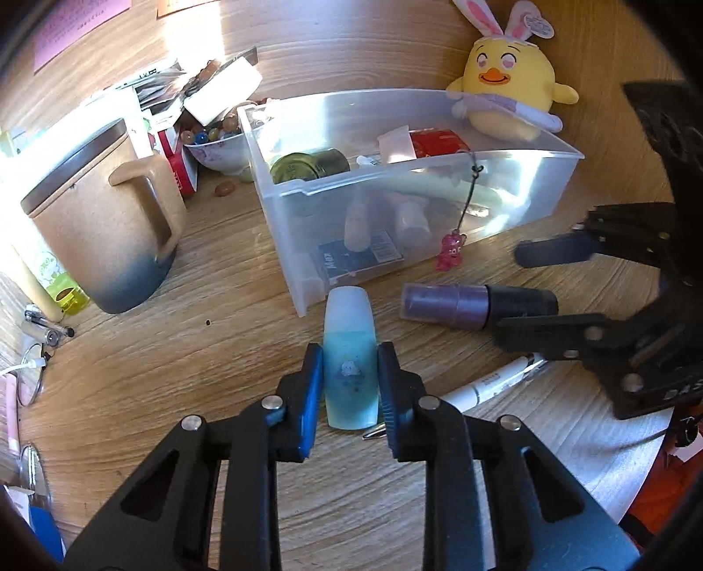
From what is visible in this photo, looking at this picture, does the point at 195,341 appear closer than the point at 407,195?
No

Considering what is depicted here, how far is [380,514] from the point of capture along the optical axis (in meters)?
0.082

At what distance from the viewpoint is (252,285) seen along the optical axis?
15.9 centimetres

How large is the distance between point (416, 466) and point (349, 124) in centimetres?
26.5

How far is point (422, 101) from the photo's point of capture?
0.228 metres

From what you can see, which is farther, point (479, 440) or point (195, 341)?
point (195, 341)

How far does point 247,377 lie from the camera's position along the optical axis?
0.123 m

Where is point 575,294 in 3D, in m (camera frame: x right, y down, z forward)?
(0.167, 0.008, 0.149)

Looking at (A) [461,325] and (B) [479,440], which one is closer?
(B) [479,440]

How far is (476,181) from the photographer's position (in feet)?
0.408

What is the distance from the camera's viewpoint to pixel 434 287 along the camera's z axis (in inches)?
5.25

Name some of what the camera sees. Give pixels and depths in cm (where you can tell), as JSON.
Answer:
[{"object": "light blue bottle", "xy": [349, 316], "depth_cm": 12.5}, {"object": "large tan mug", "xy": [97, 220]}, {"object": "white pen", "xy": [488, 382], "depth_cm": 10.7}, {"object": "clear plastic bin", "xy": [527, 158]}, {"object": "yellow plush chick", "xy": [510, 101], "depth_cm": 23.5}, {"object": "pink bear charm", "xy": [451, 257], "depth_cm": 16.0}]

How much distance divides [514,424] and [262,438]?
0.240 ft

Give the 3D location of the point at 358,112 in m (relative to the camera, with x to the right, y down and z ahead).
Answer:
(0.007, -0.161, 0.217)

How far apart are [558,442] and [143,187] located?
0.272 meters

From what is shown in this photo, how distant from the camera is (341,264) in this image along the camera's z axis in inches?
5.24

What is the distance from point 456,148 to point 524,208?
100 millimetres

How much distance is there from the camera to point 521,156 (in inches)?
4.78
